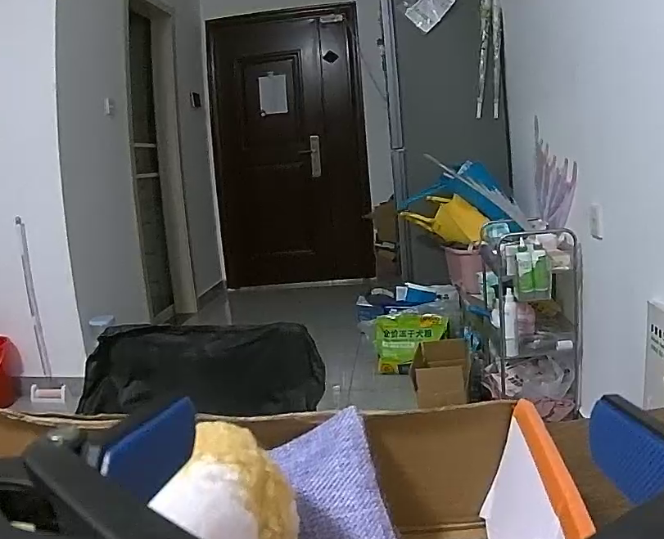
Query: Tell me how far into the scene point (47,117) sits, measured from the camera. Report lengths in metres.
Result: approximately 2.42 m
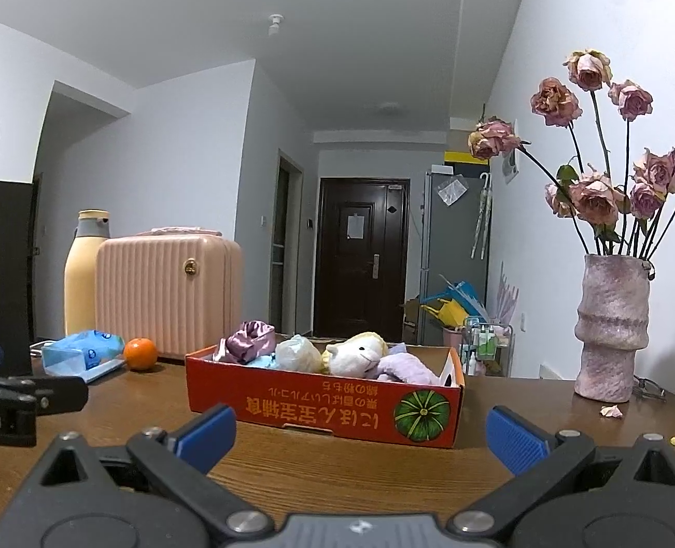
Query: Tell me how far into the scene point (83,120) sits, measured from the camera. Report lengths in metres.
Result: approximately 3.34 m
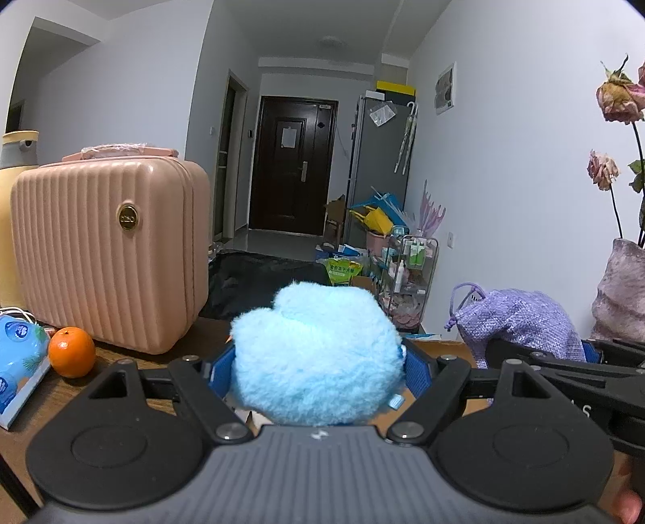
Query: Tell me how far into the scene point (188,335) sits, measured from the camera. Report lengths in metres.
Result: approximately 0.39 m
